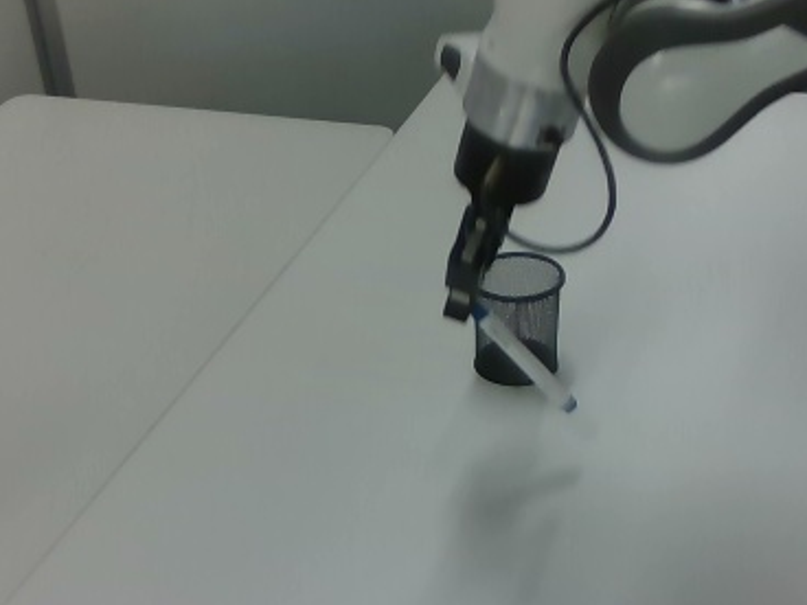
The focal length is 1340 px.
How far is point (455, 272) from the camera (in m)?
1.035
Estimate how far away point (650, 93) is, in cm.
82.7
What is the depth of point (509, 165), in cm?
98.2
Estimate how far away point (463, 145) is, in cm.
100.0
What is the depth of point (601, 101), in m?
0.859
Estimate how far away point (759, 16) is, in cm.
80.3
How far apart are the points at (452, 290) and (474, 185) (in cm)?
10.7
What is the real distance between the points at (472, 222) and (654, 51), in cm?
23.3
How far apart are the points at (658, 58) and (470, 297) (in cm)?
31.0
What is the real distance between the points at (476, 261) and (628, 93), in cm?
21.1
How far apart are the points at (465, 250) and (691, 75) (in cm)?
24.3
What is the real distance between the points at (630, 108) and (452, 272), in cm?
23.5
